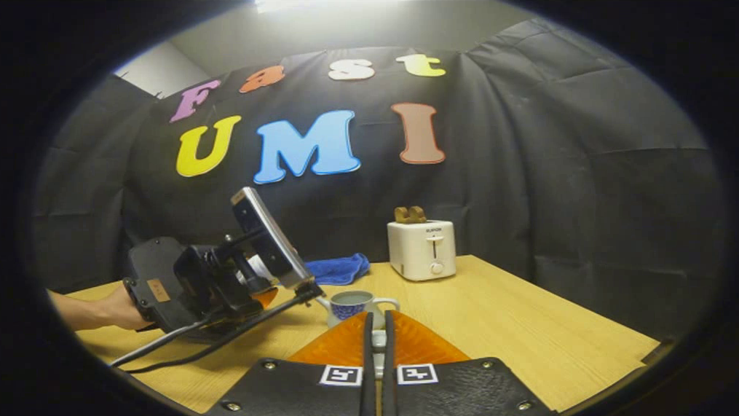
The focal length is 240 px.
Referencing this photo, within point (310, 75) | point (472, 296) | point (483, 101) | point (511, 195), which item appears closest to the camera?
point (472, 296)

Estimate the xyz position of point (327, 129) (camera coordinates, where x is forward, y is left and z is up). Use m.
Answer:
(0.763, 0.143, 0.316)

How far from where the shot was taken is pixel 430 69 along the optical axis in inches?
32.58

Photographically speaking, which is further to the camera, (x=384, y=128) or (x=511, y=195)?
(x=384, y=128)

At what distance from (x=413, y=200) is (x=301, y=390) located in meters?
0.720

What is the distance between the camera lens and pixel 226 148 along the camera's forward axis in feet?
2.515

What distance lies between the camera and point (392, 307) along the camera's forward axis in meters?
0.328

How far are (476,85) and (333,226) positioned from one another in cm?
85.2

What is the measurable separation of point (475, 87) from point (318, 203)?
2.664 ft

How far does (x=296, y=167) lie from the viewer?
0.743 meters

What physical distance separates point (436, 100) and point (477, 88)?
201mm

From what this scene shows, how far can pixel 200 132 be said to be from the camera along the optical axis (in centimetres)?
76.5

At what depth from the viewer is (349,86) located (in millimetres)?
810

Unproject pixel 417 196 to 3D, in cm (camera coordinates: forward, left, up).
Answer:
(74.8, -15.8, 4.5)

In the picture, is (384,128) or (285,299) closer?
(285,299)

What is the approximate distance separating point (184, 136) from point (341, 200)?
83.4cm

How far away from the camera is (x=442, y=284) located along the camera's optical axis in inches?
17.96

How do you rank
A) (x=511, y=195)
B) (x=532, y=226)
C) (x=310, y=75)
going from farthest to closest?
1. (x=310, y=75)
2. (x=511, y=195)
3. (x=532, y=226)

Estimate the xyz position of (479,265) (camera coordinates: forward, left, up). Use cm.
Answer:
(56.5, -30.3, -17.2)

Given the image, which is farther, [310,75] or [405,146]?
[310,75]

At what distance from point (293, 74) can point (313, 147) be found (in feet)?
1.602

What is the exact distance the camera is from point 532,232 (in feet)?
1.877

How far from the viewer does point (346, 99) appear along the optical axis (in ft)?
2.597
